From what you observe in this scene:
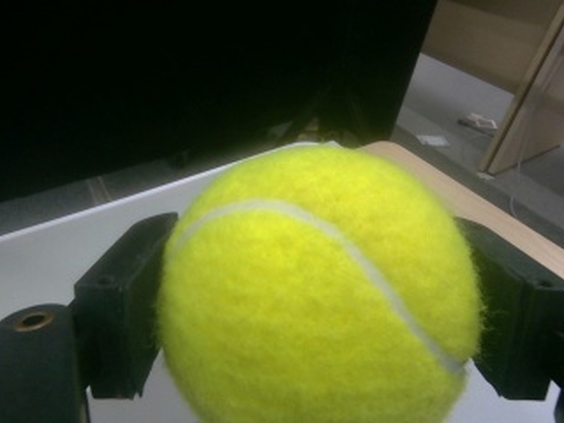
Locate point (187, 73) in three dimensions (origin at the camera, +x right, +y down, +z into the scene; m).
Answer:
(-0.272, -0.399, 1.094)

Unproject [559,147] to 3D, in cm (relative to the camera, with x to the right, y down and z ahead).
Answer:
(131.9, -30.6, 184.7)

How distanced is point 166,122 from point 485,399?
1118 millimetres

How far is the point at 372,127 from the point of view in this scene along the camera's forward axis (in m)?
1.414

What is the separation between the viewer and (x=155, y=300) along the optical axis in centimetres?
7.4

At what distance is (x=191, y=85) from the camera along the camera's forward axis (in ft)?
3.707

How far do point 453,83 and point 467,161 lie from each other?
33.62 inches

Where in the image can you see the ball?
(321, 291)

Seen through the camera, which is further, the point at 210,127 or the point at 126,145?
the point at 210,127

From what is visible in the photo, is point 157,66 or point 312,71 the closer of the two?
point 157,66

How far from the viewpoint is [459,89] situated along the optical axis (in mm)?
2262

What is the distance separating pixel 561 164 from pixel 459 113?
1.759 ft

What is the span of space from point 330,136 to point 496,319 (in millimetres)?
1494

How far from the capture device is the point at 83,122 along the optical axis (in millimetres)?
1023

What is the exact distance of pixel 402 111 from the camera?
201.9cm

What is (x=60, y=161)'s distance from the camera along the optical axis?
1059 millimetres

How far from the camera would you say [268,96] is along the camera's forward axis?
4.309ft

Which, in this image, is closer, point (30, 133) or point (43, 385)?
point (43, 385)
